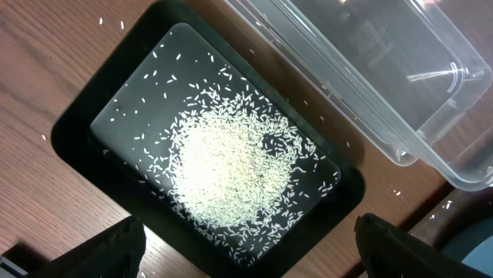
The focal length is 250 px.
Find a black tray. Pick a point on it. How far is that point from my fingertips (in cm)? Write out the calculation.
Where the fingertips would meet: at (245, 228), depth: about 9.5 cm
Black tray: at (79, 146), depth: about 25.9 cm
Forward = object depth - fingertip depth = 25.9 - 9.5 = 16.4 cm
Right of the fingertips: about -17.5 cm
Down from the fingertips: about -2.7 cm
Distance = sqrt(forward^2 + right^2 + down^2) = sqrt(16.4^2 + (-17.5)^2 + (-2.7)^2) = 24.1 cm
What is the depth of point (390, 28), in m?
0.26
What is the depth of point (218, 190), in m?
0.28
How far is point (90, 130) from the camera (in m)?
0.27
